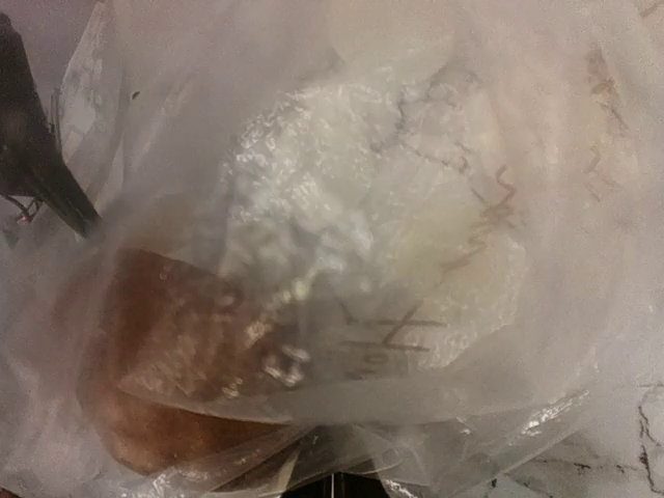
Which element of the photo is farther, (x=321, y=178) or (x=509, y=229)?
(x=321, y=178)

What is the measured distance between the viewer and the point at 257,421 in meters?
0.092

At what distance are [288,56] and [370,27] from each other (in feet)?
0.105

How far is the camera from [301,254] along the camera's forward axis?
0.332 ft

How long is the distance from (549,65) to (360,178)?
58 mm

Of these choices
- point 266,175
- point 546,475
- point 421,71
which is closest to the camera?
point 546,475

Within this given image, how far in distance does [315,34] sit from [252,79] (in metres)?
0.029

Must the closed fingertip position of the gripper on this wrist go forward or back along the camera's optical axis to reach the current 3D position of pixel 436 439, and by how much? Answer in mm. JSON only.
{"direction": "back", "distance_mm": 18}

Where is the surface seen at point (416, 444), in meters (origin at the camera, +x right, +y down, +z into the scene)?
(0.023, 0.049, 0.077)

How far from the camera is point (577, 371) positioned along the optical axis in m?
0.061

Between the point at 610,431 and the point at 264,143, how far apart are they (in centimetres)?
12.7

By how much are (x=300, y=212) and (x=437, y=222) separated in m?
0.040

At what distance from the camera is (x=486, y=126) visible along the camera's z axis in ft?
0.250

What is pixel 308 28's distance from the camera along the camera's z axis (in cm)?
11.0

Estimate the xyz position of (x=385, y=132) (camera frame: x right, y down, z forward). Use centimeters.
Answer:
(1.7, -3.0, 9.2)

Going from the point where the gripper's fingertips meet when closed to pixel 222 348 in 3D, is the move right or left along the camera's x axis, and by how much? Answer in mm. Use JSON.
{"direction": "left", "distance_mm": 32}

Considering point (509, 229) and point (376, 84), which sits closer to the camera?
point (509, 229)

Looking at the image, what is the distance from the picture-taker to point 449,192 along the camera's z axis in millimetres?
81

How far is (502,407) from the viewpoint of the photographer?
6.9cm

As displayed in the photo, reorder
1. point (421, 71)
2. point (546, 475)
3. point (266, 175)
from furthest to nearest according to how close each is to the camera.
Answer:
point (266, 175), point (421, 71), point (546, 475)

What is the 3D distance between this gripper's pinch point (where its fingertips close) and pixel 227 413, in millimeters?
29

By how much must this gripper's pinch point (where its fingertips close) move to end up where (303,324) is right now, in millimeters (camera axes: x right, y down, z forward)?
(-7, -30, 5)

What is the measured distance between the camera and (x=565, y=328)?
2.50 inches

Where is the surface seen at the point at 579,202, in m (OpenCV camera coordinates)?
(0.055, -0.009, 0.063)

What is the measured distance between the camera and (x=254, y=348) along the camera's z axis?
3.97 inches

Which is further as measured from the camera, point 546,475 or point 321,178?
point 321,178

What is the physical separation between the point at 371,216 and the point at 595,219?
5.5 cm
